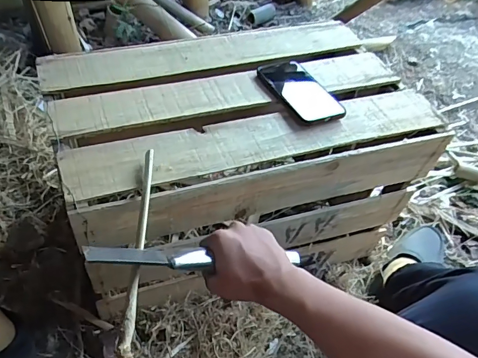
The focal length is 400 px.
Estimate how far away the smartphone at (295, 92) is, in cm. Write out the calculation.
Edges: (256, 69), (345, 114)
Physical size across the line of sight ~ 16.1 cm
Size in the image = sqrt((345 - 256)**2 + (114 - 69)**2) = 100 px
Distance = focal length * physical size / size in the image = 400 * 16.1 / 100 = 64.4 cm
